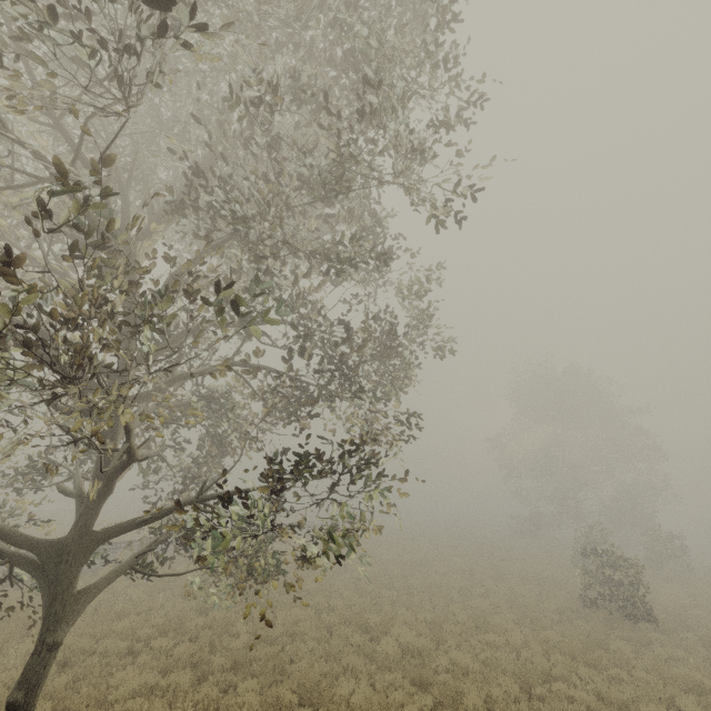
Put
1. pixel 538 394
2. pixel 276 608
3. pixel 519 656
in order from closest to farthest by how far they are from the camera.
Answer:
pixel 519 656 → pixel 276 608 → pixel 538 394

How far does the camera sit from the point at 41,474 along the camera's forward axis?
931 centimetres

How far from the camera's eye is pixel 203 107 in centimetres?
952

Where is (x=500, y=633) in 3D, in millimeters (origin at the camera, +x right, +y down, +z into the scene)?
(5136, 9859, 12594)

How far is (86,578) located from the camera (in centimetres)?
1565

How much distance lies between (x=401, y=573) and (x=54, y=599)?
18.1 metres

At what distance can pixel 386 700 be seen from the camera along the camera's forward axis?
27.4ft

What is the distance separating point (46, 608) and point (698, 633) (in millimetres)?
21486

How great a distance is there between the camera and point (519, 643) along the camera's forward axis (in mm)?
11914

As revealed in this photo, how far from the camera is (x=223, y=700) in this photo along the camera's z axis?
8070mm

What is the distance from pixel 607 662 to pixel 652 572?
2168 centimetres

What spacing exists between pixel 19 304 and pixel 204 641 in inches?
442

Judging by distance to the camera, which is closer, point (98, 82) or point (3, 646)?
point (98, 82)

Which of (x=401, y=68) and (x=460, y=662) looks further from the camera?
(x=460, y=662)

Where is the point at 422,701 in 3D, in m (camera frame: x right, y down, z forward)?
(1.59, 8.21, 8.43)

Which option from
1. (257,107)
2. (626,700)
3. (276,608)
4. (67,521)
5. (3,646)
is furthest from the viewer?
(67,521)

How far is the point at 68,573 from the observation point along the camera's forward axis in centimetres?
645

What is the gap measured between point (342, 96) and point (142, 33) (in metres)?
7.04

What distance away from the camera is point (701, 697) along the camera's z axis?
9508 mm

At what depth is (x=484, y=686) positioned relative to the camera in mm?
9242
